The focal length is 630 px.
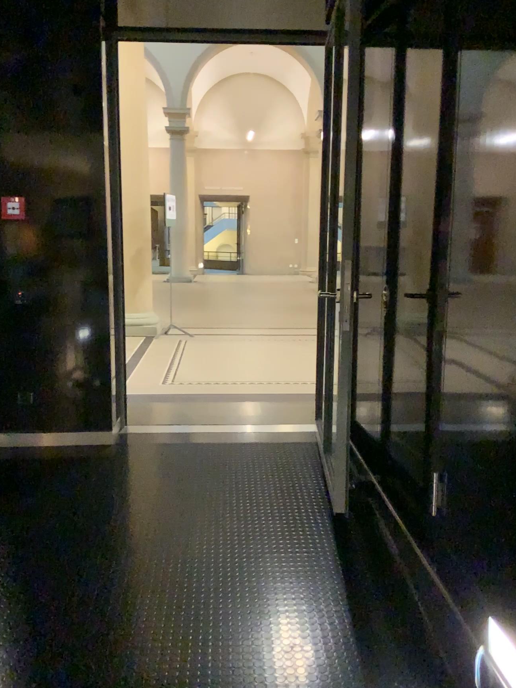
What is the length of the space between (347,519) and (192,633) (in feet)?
3.47

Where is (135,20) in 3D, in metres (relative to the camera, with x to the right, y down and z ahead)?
(-0.80, -2.13, 4.08)

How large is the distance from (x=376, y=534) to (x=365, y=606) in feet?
1.66

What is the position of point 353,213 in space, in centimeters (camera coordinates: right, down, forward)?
(42, -58, 280)

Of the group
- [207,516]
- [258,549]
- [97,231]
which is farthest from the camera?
[97,231]

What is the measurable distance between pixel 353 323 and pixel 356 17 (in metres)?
1.32

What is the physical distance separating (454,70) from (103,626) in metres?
2.30

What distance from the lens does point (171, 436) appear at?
4.27 m

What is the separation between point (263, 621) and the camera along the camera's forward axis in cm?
236

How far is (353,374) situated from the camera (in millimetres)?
2960

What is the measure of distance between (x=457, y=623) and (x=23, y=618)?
156 centimetres

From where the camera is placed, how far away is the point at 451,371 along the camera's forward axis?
2.24 meters

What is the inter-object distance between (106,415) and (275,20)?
9.03 feet

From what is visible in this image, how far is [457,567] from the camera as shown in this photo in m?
2.12

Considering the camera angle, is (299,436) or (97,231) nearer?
(97,231)

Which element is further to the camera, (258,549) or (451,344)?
(258,549)

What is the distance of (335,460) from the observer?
3.38 metres

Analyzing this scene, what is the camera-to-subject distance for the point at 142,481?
3.51m

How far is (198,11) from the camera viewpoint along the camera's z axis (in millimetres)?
4069

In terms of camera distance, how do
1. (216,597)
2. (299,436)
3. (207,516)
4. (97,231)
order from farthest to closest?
(299,436), (97,231), (207,516), (216,597)

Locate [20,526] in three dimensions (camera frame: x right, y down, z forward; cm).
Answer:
(-111, 84, 296)

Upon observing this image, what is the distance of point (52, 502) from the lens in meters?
3.19

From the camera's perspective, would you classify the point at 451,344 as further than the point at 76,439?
No
